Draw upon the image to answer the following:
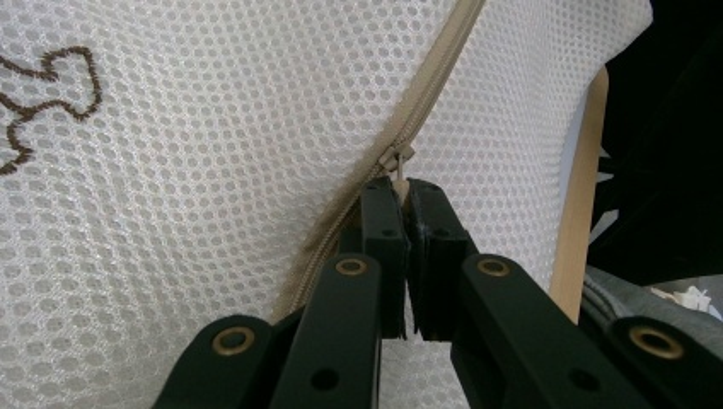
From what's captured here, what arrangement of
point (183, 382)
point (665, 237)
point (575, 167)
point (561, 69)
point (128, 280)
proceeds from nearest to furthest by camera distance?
point (183, 382), point (128, 280), point (561, 69), point (575, 167), point (665, 237)

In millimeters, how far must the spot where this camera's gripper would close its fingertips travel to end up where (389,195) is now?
13

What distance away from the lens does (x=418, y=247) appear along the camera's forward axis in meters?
0.085

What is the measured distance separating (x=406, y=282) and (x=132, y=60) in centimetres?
10.1

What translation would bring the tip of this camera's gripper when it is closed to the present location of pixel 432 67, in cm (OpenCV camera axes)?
(1.3, -4.7, 1.0)

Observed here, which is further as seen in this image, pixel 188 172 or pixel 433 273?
pixel 188 172

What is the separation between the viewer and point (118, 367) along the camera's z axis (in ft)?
0.304

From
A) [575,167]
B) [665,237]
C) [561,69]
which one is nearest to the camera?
[561,69]

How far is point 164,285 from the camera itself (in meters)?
0.103

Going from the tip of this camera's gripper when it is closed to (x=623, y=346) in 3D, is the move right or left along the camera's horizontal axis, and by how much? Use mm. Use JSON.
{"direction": "right", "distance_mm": 29}

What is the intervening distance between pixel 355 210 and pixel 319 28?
0.061 metres

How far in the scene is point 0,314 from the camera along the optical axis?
0.083 m

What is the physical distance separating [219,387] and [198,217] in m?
0.072

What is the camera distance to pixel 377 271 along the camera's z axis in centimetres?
7.2

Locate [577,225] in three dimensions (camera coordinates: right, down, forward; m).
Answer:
(0.142, 0.014, 0.243)

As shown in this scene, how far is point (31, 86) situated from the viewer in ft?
0.304

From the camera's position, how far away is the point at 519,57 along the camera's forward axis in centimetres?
16.8

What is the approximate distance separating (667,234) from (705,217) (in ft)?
0.110

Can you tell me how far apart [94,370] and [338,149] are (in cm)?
8.4

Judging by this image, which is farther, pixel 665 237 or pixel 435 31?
pixel 665 237

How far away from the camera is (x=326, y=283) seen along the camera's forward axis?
69mm

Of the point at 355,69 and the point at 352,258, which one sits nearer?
the point at 352,258

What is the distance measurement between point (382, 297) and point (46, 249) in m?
0.082

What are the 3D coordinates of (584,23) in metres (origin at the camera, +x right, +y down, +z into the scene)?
(0.111, -0.091, 0.184)

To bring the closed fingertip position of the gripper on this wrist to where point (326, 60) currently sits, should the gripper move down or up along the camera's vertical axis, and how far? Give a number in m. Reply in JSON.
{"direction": "up", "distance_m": 0.045}

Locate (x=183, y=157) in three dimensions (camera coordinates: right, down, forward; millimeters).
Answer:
(-53, -14, 109)

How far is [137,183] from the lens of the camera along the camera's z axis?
10.2cm
